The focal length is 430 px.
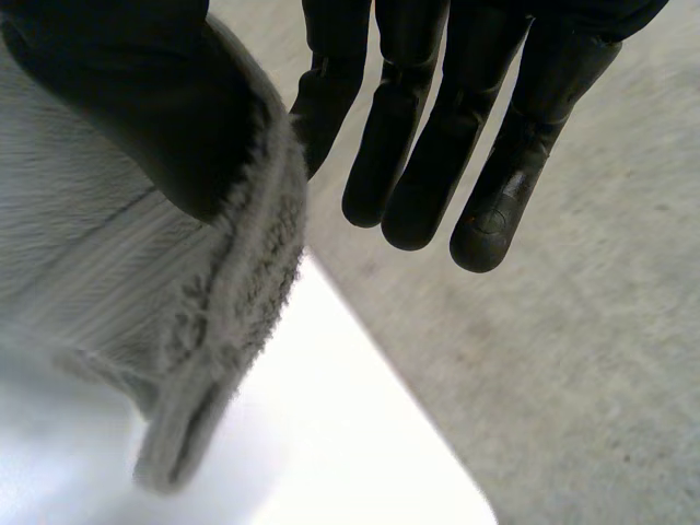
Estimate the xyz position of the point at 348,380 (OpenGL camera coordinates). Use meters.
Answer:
(0.003, -0.169, -0.603)

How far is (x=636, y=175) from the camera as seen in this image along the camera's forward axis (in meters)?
0.552

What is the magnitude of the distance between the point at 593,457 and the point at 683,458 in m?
0.102

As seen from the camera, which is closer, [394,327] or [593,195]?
[593,195]

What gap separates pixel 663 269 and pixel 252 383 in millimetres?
528

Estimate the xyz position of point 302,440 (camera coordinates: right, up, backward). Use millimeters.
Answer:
(-47, -196, -465)

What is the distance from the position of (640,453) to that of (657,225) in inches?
11.98

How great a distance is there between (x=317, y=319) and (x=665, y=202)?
19.16 inches

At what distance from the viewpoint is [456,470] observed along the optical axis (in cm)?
65.7

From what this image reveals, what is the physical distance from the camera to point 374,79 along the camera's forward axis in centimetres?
69.9

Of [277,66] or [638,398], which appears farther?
[277,66]

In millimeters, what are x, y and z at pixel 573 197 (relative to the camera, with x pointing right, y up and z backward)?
(311, 84, -585)

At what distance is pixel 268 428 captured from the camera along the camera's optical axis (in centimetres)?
44.1

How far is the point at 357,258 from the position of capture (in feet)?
2.419

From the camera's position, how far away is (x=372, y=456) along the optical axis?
0.532 metres

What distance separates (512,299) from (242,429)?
419mm

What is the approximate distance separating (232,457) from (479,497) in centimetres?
44.6

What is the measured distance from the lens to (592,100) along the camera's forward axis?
1.858 feet

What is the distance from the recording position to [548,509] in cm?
63.0

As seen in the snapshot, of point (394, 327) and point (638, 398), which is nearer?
point (638, 398)

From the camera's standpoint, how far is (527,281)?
2.033 feet
